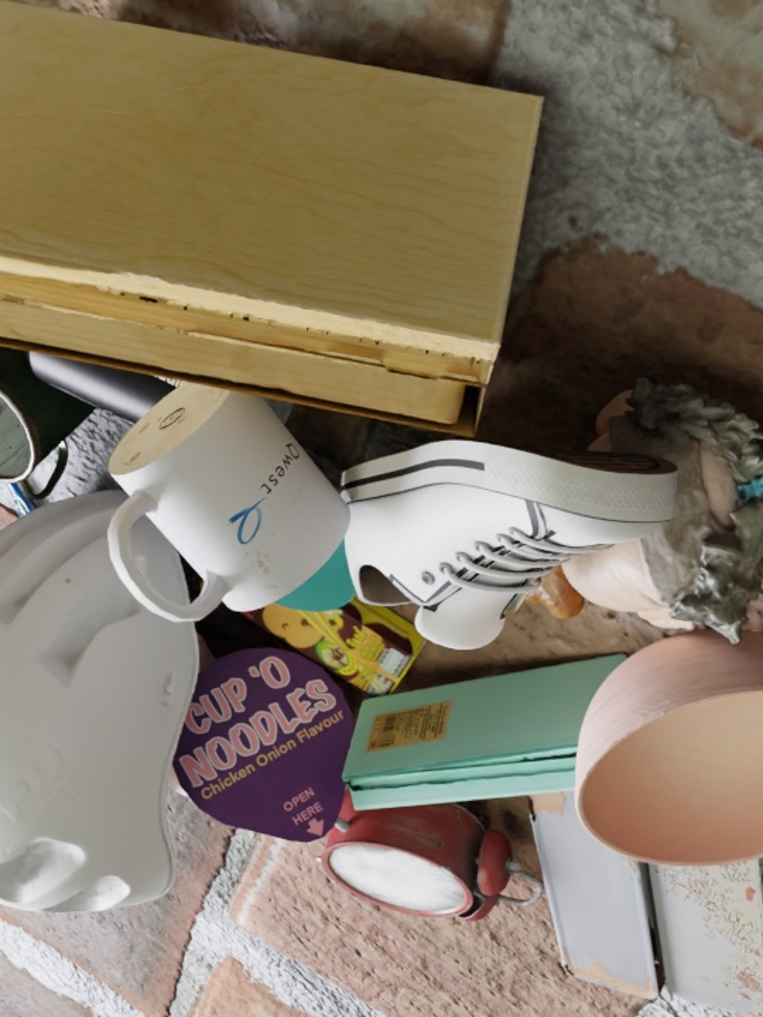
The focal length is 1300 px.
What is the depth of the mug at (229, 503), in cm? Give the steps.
Edge pixels: (111, 516), (350, 516)
Actual span across the view ≈ 12.1 cm
Span in the image = 350 - 111 = 239 px
Depth = focal length * actual span / span in the image = 1300 * 12.1 / 239 = 65.8 cm
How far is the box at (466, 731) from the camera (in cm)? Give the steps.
Edge pixels: (354, 805), (624, 656)
Actual span across the view ≈ 18.9 cm
Span in the image = sqrt((624 - 354)^2 + (805 - 656)^2) = 308 px
Depth = focal length * actual span / span in the image = 1300 * 18.9 / 308 = 79.8 cm
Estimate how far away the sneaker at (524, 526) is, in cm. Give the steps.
Edge pixels: (342, 498), (676, 498)
Actual span across the view ≈ 16.4 cm
Span in the image = 676 - 342 = 334 px
Depth = focal length * actual span / span in the image = 1300 * 16.4 / 334 = 63.8 cm
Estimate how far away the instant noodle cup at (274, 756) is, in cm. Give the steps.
Edge pixels: (271, 647), (271, 836)
Actual span across the view ≈ 13.1 cm
Span in the image = 836 - 647 = 189 px
Depth = focal length * actual span / span in the image = 1300 * 13.1 / 189 = 90.1 cm
